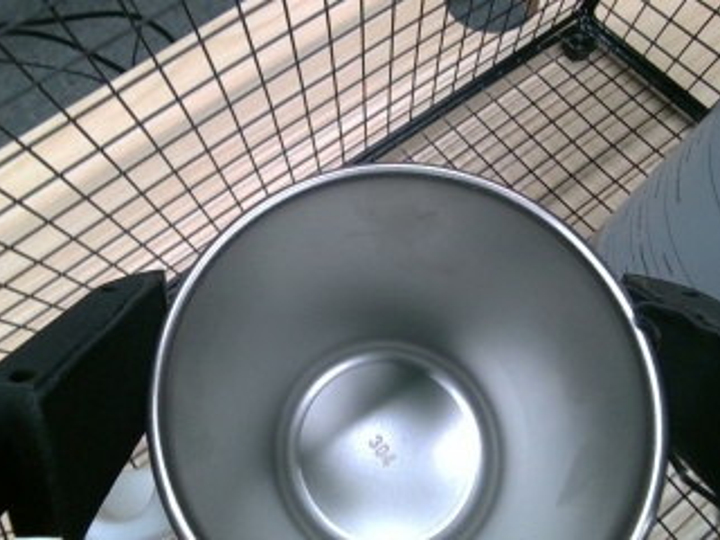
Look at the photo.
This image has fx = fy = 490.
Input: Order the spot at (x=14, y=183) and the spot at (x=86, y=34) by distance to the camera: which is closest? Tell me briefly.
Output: It looks like the spot at (x=14, y=183) is nearer.
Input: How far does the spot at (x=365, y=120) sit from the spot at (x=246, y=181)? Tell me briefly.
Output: It comes to 62 mm.
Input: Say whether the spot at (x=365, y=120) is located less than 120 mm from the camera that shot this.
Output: no
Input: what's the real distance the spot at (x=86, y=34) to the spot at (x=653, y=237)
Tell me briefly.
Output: Roughly 1291 mm in a straight line.
